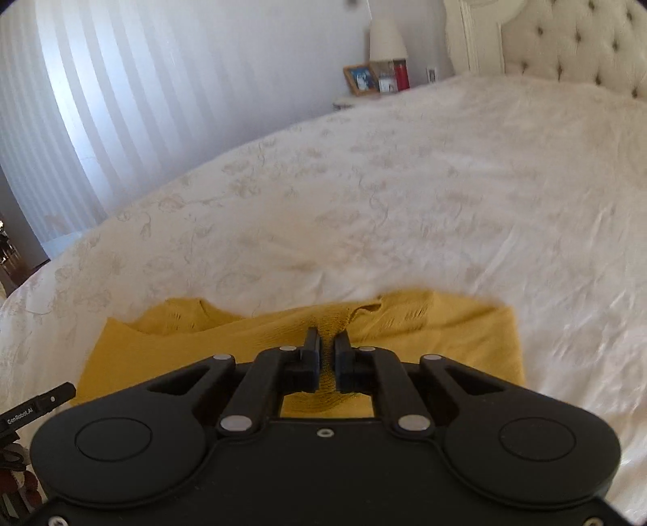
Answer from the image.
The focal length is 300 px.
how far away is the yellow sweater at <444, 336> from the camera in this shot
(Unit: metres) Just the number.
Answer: 0.236
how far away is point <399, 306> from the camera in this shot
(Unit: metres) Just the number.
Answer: 0.266
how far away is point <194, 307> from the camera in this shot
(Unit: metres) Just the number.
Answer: 0.322
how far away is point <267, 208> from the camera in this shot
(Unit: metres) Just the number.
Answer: 0.471
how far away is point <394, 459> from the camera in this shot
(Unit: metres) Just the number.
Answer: 0.046
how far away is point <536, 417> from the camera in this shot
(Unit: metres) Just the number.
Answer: 0.050
